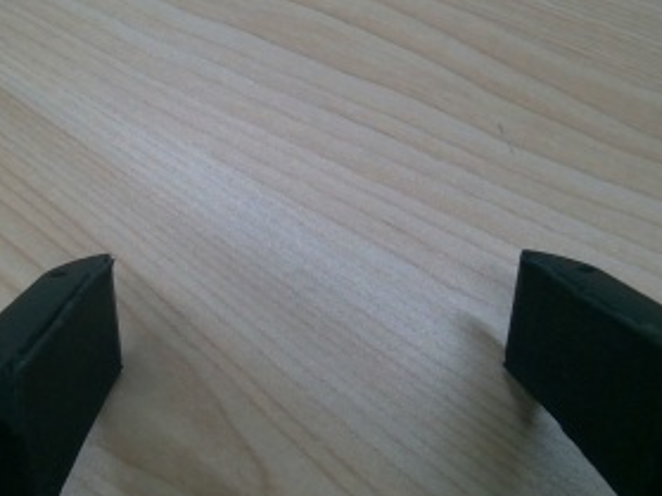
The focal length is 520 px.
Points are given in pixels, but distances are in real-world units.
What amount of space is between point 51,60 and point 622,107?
0.155 metres

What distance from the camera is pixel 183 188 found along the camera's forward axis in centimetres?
11.7

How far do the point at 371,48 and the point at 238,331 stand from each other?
0.091m

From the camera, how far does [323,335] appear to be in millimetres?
104

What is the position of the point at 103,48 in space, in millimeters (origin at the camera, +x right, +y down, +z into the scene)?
(-64, -56, 137)

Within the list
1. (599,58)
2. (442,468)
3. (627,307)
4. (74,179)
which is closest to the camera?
(627,307)

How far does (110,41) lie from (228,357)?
98 mm

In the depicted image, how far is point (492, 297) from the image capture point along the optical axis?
0.113 meters

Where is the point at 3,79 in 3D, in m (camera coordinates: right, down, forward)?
(-0.088, -0.045, 0.128)

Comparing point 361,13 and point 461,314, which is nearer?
point 461,314

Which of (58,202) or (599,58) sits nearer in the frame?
(58,202)

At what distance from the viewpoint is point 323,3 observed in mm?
155

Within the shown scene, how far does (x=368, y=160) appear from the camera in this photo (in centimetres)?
12.8

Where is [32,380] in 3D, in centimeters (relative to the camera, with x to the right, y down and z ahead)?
(-3.6, 1.6, 5.7)

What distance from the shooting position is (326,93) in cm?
13.7

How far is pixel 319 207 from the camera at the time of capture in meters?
0.119

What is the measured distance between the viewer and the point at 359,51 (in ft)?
0.480

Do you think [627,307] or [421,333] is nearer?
[627,307]

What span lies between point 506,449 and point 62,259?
9.7cm

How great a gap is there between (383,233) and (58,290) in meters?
0.070

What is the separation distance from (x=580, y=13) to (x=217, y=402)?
0.154 m

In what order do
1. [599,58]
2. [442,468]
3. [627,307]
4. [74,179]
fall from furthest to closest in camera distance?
[599,58], [74,179], [442,468], [627,307]

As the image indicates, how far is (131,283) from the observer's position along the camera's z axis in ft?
0.343
